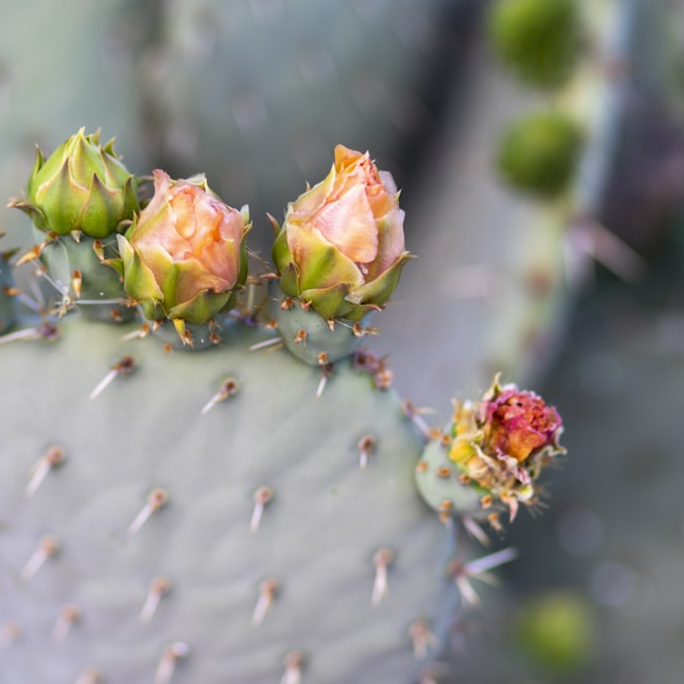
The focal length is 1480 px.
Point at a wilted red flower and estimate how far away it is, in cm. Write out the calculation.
Pixel: (519, 423)
Edge pixels: (481, 411), (558, 435)
Size in the image = sqrt((558 - 481)^2 + (435 - 411)^2) = 81 px
Actual size: about 1.9 cm
Depth = focal length * actual size / size in the image = 1480 * 1.9 / 81 = 34.7 cm
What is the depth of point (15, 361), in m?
0.391
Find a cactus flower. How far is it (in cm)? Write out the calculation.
Pixel: (344, 241)
Edge pixels: (325, 317), (364, 153)
Size in the image = sqrt((364 - 325)^2 + (317 - 153)^2) = 169 px
Actual size: about 3.8 cm
Depth = focal length * actual size / size in the image = 1480 * 3.8 / 169 = 33.3 cm
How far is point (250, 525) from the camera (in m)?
0.387
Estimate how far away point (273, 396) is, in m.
0.372
